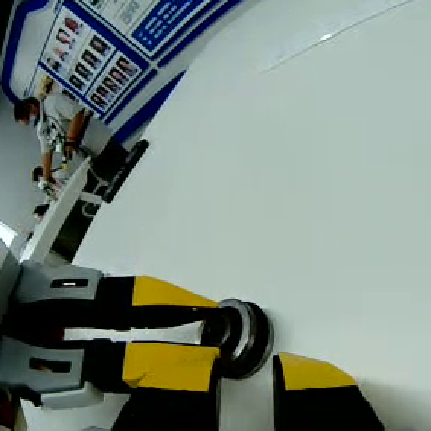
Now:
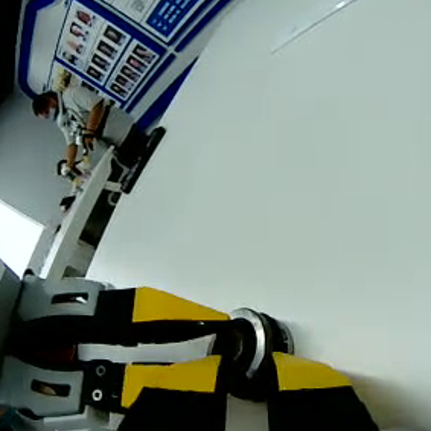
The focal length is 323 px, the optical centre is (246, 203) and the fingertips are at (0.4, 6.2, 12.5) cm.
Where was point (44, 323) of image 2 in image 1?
[43, 305]
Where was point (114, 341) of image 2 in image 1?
[109, 327]
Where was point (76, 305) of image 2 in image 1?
[76, 289]
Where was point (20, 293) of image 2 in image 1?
[19, 276]
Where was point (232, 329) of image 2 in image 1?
[221, 315]
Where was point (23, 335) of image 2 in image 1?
[20, 317]
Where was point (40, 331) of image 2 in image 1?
[38, 313]
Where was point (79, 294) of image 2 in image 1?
[79, 280]
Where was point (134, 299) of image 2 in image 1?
[134, 285]
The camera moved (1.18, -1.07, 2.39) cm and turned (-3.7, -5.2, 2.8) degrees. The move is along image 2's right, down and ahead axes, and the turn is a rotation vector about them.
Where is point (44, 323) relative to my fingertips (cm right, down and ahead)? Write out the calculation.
In image 1: (43, 305)
Lens distortion: too large to triangulate
Depth by eye ~ 13.8 cm
Right of the camera ~ -10.7 cm
Down from the camera ~ 6.4 cm
Offset = (right, down, depth) - fingertips = (-10.7, 6.4, 13.8) - (0.4, 6.2, 12.5) = (-11.1, 0.2, 1.3) cm
Would closing now pinch that exact spot? no
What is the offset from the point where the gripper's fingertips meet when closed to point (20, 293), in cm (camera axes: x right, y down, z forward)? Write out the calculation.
In image 1: (19, 276)
Lens distortion: too large to triangulate
Depth by eye ~ 14.7 cm
Right of the camera ~ -13.0 cm
Down from the camera ~ 5.2 cm
Offset = (right, down, depth) - fingertips = (-13.0, 5.2, 14.7) - (0.4, 6.2, 12.5) = (-13.4, -1.0, 2.2) cm
Would closing now pinch that exact spot? no
